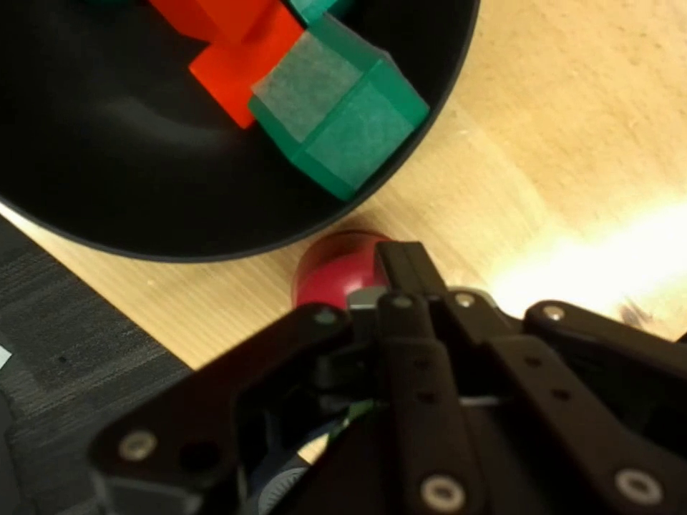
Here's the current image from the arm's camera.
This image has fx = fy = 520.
In the comparison between pixel column 610, row 354 and pixel column 109, row 182, the closer to the camera is pixel column 610, row 354.
The 3D distance between pixel column 640, row 83 and pixel column 629, row 397 comes to 7.8 in.
The camera sees pixel column 572, row 407 at a depth of 3.3 in.
The picture puts pixel column 559, row 177 at a depth of 10.3 in.
Pixel column 551, row 417 lies at roughly 3.2 in from the camera.
Pixel column 610, row 354 and pixel column 559, row 177 sit about 6.7 in from each other.
Out of pixel column 629, row 397 and pixel column 640, row 83, the one further from the camera is pixel column 640, row 83.
